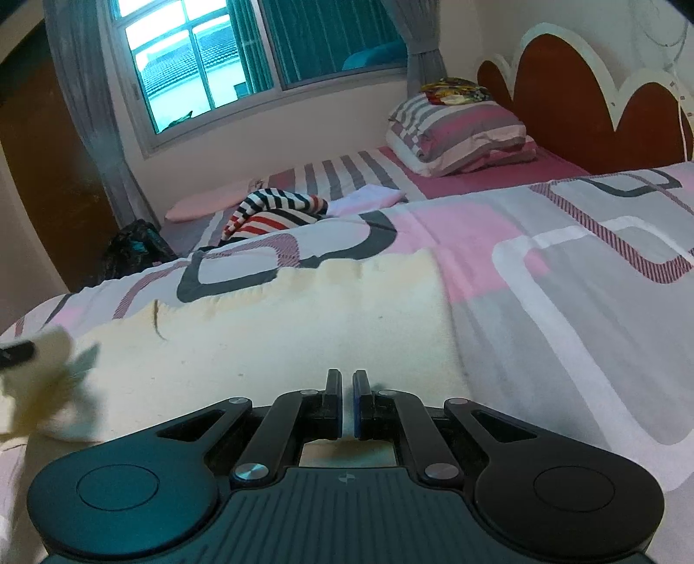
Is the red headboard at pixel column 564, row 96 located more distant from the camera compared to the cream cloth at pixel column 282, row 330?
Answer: yes
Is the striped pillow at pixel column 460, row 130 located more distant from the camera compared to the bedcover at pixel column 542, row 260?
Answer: yes
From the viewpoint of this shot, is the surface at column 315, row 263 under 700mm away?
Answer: yes
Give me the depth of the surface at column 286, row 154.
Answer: Roughly 1.677m from the viewpoint.
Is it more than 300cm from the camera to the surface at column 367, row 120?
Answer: no
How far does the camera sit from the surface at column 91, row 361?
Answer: Somewhere near 0.262m.
